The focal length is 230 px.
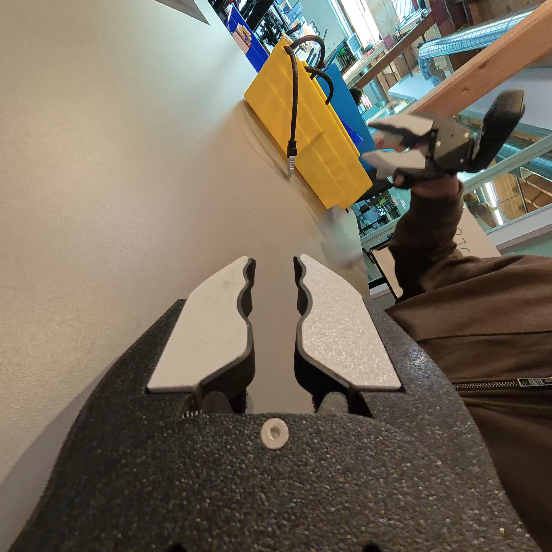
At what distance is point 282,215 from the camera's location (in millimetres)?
322

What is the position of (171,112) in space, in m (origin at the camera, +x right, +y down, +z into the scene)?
(-0.103, -0.161, 0.227)

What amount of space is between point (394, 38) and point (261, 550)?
7.316 meters

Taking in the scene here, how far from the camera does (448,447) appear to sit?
0.051 metres

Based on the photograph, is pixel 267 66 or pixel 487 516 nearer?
pixel 487 516

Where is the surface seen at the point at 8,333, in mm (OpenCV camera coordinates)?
(-100, 21, 86)

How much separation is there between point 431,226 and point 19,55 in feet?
1.787

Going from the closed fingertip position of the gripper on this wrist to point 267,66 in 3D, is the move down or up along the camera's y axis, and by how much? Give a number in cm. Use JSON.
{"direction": "up", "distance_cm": 32.8}

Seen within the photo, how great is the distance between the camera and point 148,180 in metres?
0.169

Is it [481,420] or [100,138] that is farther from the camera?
[481,420]

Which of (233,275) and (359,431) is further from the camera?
(233,275)

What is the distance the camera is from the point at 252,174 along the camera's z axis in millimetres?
308

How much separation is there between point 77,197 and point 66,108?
0.068 metres

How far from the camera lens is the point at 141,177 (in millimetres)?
165

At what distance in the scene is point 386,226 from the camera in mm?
3248

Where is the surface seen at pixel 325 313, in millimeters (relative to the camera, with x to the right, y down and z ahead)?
(19, 14, 87)

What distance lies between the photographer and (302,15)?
4.889 metres

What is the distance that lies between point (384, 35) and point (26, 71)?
7239 mm

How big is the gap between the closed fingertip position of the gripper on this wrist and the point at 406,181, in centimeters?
33.7

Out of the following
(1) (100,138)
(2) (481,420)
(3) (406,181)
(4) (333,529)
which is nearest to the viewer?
(4) (333,529)

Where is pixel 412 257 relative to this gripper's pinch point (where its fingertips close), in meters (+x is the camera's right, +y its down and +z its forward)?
(0.296, -0.030, 0.357)

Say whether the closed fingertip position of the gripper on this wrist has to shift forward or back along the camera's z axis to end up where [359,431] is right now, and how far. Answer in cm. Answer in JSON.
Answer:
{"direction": "back", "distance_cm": 9.4}

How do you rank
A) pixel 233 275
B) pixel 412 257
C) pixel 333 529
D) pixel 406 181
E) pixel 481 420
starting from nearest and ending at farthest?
pixel 333 529 → pixel 233 275 → pixel 481 420 → pixel 406 181 → pixel 412 257

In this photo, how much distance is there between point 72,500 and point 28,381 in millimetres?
67

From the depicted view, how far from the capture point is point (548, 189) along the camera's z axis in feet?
11.173

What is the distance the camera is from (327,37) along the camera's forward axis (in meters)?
4.928

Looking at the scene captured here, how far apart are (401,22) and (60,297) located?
7.414 metres
